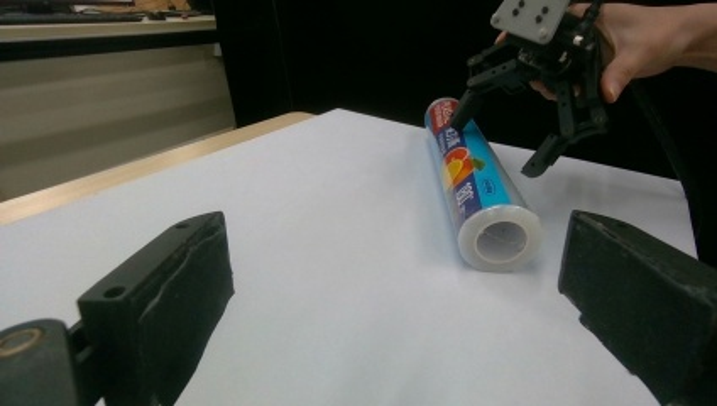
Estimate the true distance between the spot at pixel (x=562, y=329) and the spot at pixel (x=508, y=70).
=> 22.1cm
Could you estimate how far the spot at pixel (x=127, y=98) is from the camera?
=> 138.2cm
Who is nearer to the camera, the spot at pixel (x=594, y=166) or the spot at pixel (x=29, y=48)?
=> The spot at pixel (x=594, y=166)
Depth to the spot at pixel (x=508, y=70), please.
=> 32.8cm
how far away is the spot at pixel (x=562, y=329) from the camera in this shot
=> 23.5cm
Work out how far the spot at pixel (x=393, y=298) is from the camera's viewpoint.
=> 25.4cm
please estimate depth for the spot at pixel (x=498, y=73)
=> 33.5cm
